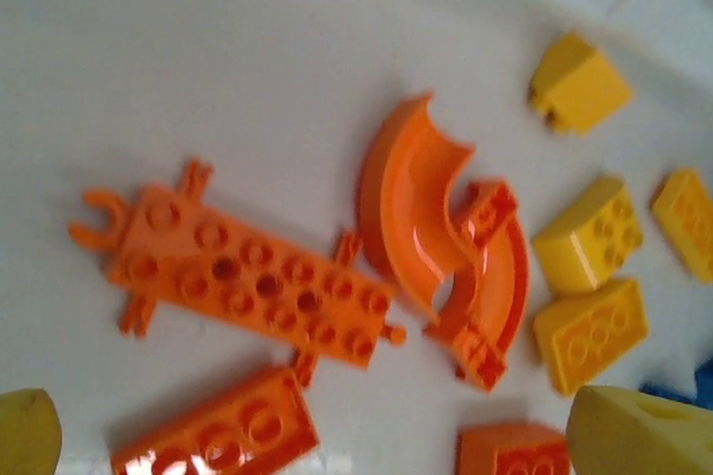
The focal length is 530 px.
Side offset from my fingertips to the blue brick at pixel (x=710, y=382)? About 237 millimetres to the right, I think.
Along the line the hand is pointing, how far ahead of the fingertips does the blue brick at pixel (x=710, y=382) lie? It's 169 millimetres.
